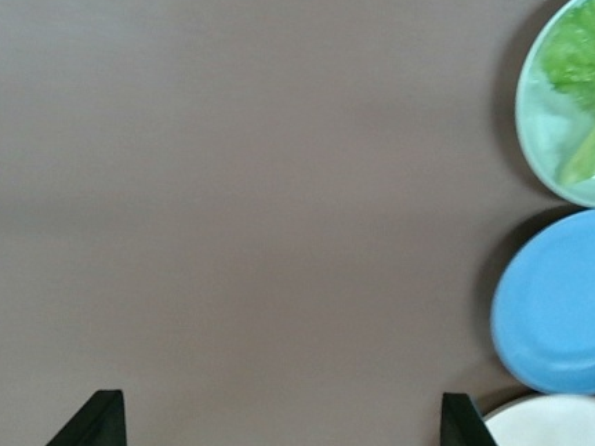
front-most of the point at (583, 314), the point at (446, 32):
The point at (446, 32)
nearer item, the beige-pink plate located at (561, 437) vs the point at (262, 108):
The point at (262, 108)
the point at (478, 181) → the beige-pink plate located at (561, 437) length:
12.2in
